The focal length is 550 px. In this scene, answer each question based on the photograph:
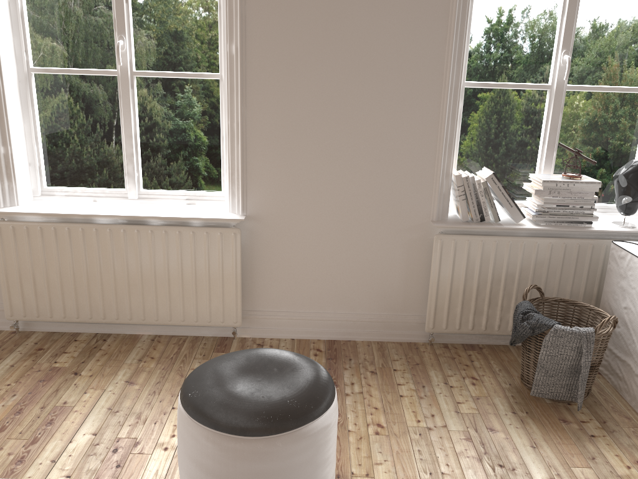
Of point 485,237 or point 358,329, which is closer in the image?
point 485,237

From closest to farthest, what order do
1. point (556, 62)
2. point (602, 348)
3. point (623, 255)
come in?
point (602, 348), point (623, 255), point (556, 62)

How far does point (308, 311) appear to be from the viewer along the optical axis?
2.92m

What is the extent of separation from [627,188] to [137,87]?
2475 millimetres

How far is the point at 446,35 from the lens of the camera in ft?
8.28

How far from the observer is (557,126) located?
111 inches

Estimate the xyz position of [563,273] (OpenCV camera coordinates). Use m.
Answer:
(1.23, 0.17, 2.77)

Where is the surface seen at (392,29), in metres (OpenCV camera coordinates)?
(0.33, -0.95, 2.51)

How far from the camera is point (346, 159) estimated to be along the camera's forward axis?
8.82ft

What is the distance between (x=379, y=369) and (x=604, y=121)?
5.61 ft

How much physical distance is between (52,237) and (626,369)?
277 centimetres

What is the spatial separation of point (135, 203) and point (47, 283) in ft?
1.95

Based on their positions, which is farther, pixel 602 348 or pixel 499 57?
pixel 499 57

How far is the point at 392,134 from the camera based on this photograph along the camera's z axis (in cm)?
265

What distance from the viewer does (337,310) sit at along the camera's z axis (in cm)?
292

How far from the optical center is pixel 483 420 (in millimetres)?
2298

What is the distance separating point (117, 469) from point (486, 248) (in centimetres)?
189

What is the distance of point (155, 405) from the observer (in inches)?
91.4

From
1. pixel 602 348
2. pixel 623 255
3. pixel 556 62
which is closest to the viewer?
pixel 602 348

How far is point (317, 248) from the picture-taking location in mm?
2818

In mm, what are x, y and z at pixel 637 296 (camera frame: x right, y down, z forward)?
(1387, 249, 2409)

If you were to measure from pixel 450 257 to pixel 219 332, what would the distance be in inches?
49.9

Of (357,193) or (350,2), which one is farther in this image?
(357,193)
